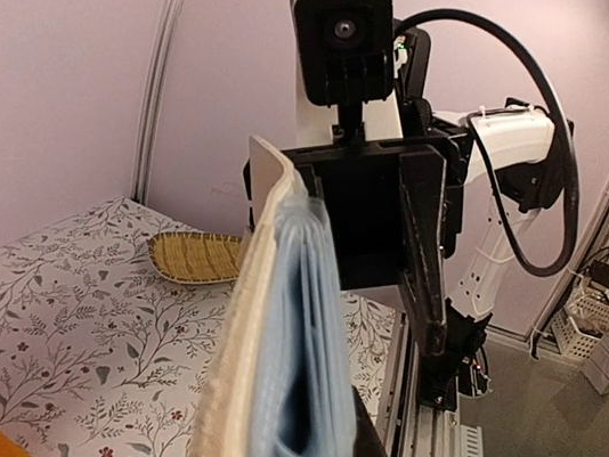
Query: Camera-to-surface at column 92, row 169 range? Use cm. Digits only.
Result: 76.2
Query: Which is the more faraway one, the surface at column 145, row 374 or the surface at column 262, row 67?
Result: surface at column 262, row 67
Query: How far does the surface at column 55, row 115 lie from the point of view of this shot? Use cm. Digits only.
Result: 60.1
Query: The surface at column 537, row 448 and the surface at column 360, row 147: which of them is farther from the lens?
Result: surface at column 537, row 448
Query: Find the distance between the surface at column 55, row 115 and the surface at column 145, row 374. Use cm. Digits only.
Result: 49.3
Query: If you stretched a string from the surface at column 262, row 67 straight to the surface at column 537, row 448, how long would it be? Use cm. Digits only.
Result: 88.6
